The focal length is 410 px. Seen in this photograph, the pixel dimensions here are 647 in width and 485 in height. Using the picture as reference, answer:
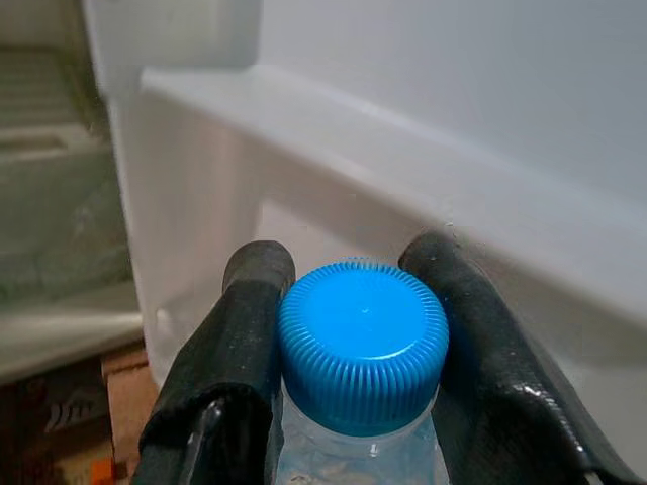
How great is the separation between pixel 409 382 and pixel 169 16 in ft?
0.838

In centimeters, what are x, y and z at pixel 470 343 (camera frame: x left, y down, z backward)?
(-2.3, 1.7, -6.5)

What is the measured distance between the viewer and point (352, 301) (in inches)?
2.81

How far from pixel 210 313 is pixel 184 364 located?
11 mm

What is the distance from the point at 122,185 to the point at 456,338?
28.3 centimetres

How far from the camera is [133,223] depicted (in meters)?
0.317

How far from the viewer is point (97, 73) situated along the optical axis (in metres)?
0.241

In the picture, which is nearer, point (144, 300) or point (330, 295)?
point (330, 295)

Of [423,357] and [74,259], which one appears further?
[74,259]

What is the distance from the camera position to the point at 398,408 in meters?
0.065

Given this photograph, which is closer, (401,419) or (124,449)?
(401,419)

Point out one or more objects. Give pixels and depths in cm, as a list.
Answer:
- blue cap [363, 344]: 6.5 cm

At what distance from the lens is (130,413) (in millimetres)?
532

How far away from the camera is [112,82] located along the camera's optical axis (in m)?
0.243

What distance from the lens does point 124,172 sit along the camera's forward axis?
0.934 ft

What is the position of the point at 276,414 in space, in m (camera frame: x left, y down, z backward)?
(0.007, 0.027, -0.062)

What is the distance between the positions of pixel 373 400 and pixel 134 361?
0.598 m

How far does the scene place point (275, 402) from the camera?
6.2 cm
